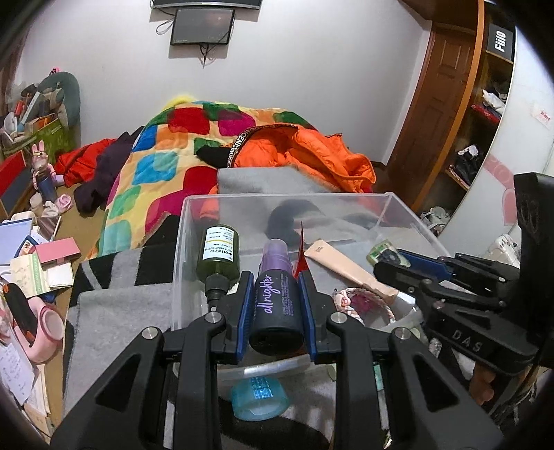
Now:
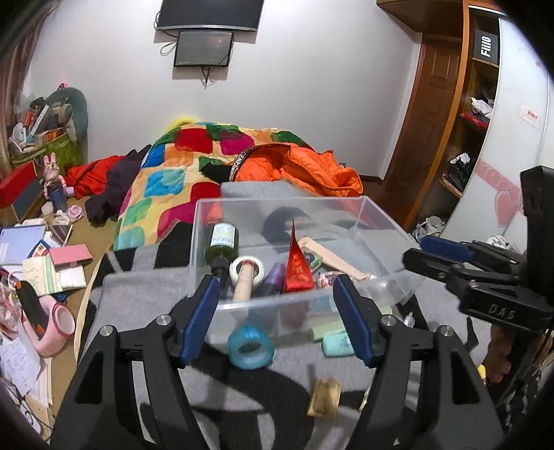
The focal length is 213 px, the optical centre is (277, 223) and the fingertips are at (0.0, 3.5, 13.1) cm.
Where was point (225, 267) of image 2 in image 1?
[223, 289]
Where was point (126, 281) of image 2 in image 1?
[103, 301]
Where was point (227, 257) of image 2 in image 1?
[225, 273]
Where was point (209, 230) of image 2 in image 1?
[201, 232]
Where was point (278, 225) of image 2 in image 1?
[286, 220]
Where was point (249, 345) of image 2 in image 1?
[259, 401]
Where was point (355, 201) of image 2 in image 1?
[377, 198]
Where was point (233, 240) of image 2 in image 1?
[232, 250]
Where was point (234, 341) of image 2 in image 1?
[239, 398]
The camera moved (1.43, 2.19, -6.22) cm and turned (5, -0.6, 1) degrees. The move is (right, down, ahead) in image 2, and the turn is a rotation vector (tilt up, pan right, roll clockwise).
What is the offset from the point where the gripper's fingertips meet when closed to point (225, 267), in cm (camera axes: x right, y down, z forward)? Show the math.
Same point in image 1: (223, 289)
Lens distortion: small
Without the rotation = (223, 289) rotated by (-5, 0.6, -1) degrees = (225, 311)
Parallax in y = 311 - 267 = 44 px
Pixels from centre = 311 - 223 = 88 px
Depth = (focal length * move down - pixels from centre * move ahead) / parallax = (213 * 2.19 - 88 * (-6.22)) / 44 = (466.47 - (-547.36)) / 44 = 1013.83 / 44 = 23.0 cm
Right of the camera: about -5.7 cm
Down from the camera: about 4.9 cm
Offset = (right, down, depth) - fingertips = (-5.7, 4.9, 23.0) - (0.0, 3.5, 13.1) = (-5.7, 1.4, 9.9) cm
If I closed now, would that point be between the fingertips? no
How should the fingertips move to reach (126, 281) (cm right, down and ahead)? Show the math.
Same point in image 1: (103, 301)
Lens distortion: too large to triangulate
Depth: about 20.5 cm
Right of the camera: about -18.5 cm
Down from the camera: about 7.0 cm
Offset = (right, down, depth) - fingertips = (-18.5, 7.0, 20.5) - (0.0, 3.5, 13.1) = (-18.5, 3.5, 7.4) cm
If I closed now, would that point be between the fingertips? no
